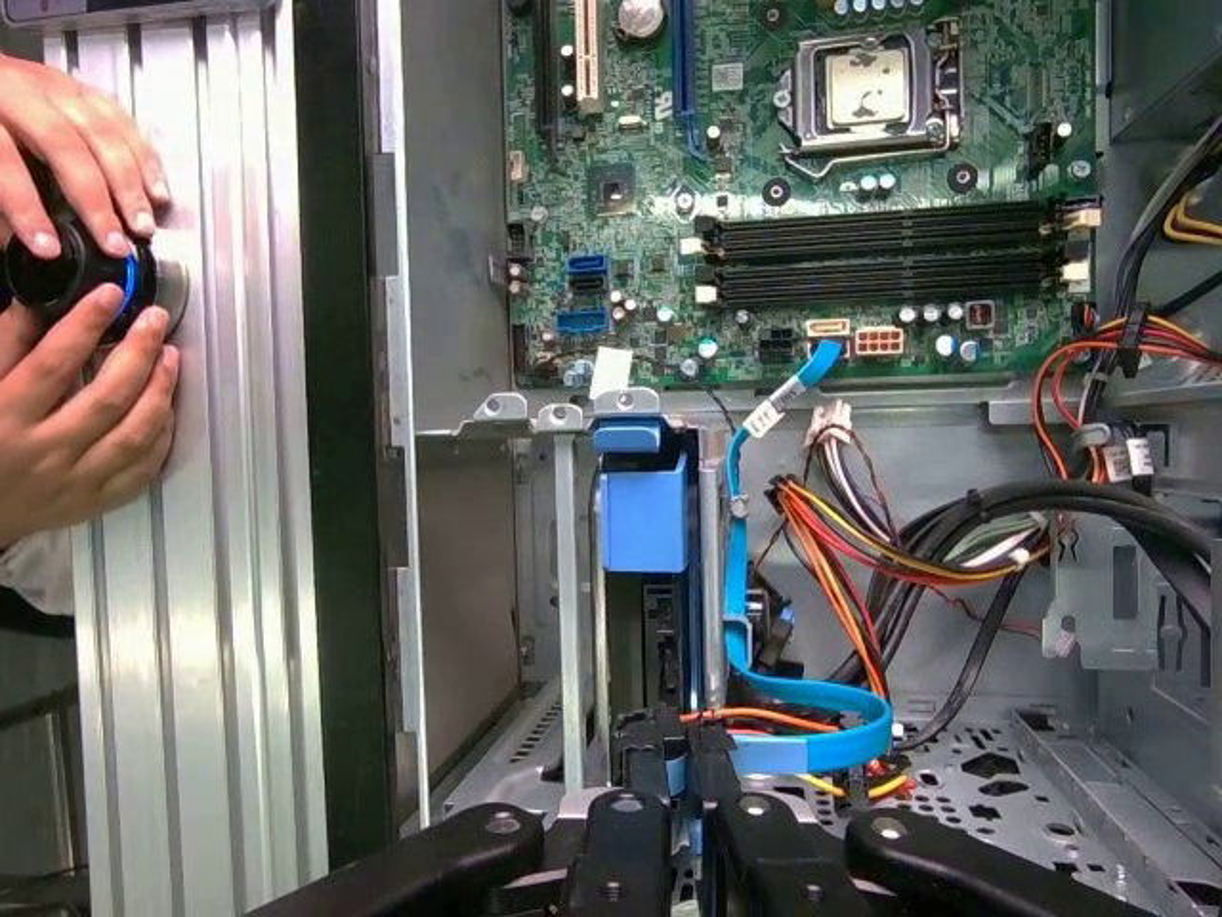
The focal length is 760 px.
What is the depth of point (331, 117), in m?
0.196
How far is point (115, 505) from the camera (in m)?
0.412
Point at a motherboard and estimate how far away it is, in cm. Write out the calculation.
Pixel: (753, 180)
Endpoints: (508, 193), (1095, 193)
Size in the image = 1095 - 508 = 587 px
True size ≈ 25.0 cm
Depth = focal length · true size / size in the image = 760 · 25.0 / 587 = 32.4 cm
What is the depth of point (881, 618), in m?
0.281
